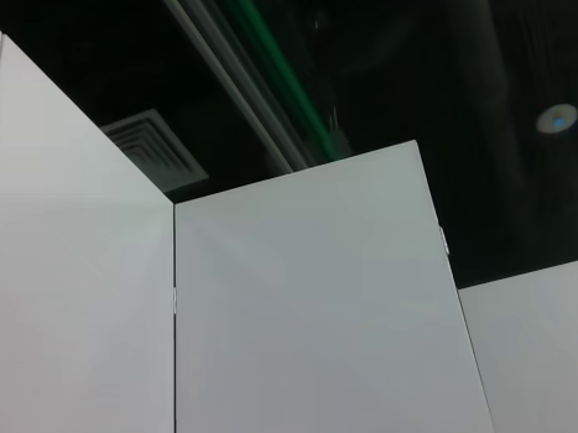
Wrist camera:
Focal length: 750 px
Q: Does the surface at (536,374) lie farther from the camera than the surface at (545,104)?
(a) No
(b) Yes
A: (a)
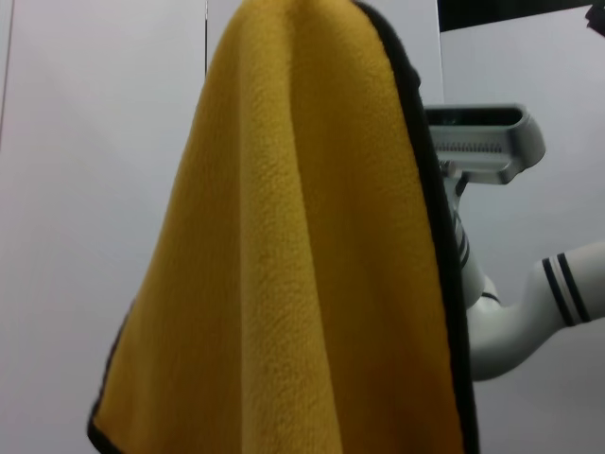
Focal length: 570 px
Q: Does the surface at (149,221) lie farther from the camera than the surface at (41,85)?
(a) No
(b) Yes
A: (b)
